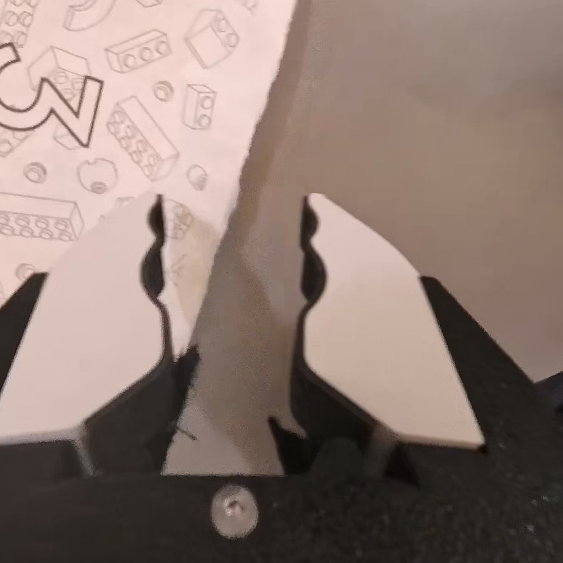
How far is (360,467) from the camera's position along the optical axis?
6.4 cm

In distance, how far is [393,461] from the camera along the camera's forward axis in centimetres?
7.0

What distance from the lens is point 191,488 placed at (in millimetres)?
55

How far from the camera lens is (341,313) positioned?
0.087 m

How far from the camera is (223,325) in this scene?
187 mm

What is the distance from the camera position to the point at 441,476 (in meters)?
0.064

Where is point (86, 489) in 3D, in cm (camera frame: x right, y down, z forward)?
(-2.5, 2.6, 5.3)

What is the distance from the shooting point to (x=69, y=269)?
88 mm

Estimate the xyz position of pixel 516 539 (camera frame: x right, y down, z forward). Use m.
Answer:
(0.028, 0.031, 0.060)

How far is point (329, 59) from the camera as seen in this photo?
0.554 ft

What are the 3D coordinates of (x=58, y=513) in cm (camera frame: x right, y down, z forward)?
(-2.7, 2.7, 5.0)

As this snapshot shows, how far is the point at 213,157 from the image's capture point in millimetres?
157
